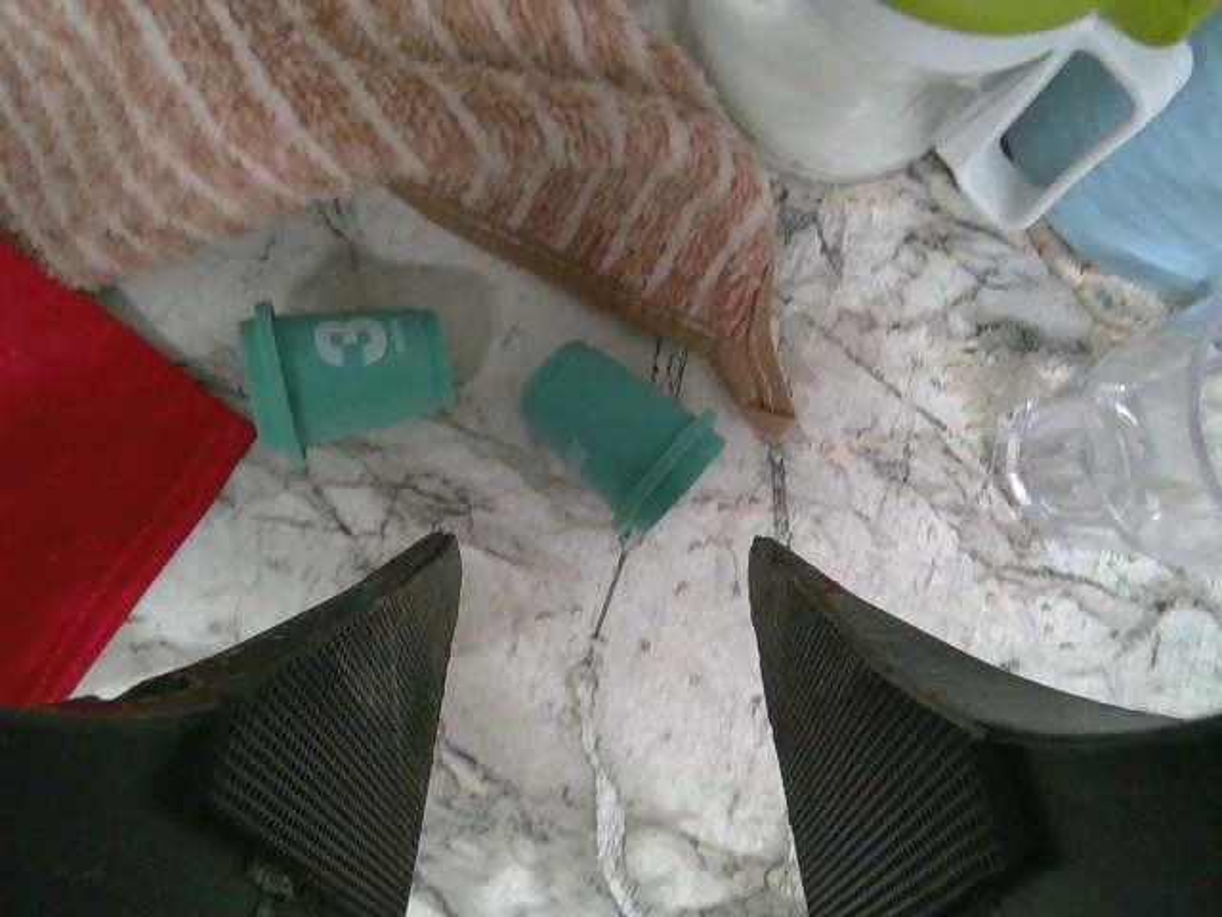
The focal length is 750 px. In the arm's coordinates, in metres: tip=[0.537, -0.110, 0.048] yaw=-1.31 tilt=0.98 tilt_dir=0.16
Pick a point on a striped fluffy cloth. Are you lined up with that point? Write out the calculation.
Striped fluffy cloth: at (548, 128)
Where the gripper would land if lowered vertically: (561, 547)
Gap right in the image ≈ -0.007 m
Gap up in the image ≈ 0.083 m
Image right, in the arm's axes = (cos(yaw), sin(yaw)) = (cos(-1.31), sin(-1.31)) = (0.258, -0.966)
Image up, in the arm's axes = (-sin(yaw), cos(yaw)) = (0.966, 0.258)
Move = gap right · image right + gap up · image up = -0.007 · (0.258, -0.966) + 0.083 · (0.966, 0.258) = (0.078, 0.028) m
New position = tip + move = (0.537, -0.110) + (0.078, 0.028) = (0.615, -0.082) m
Length of the move = √(0.078² + 0.028²) = 0.083 m
Lined up (within 0.02 m)? 0.083 ≥ 0.02, so no
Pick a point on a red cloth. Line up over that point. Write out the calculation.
Red cloth: at (121, 449)
Where the gripper would land if lowered vertically: (561, 547)
Gap right in the image ≈ -0.106 m
Gap up in the image ≈ 0.024 m
Image right, in the arm's axes = (cos(yaw), sin(yaw)) = (cos(-1.31), sin(-1.31)) = (0.258, -0.966)
Image up, in the arm's axes = (-sin(yaw), cos(yaw)) = (0.966, 0.258)
Move = gap right · image right + gap up · image up = -0.106 · (0.258, -0.966) + 0.024 · (0.966, 0.258) = (-0.004, 0.109) m
New position = tip + move = (0.537, -0.110) + (-0.004, 0.109) = (0.533, -0.001) m
Length of the move = √((-0.004)² + 0.109²) = 0.109 m
Lined up before the move (within 0.02 m)? 0.109 ≥ 0.02, so no
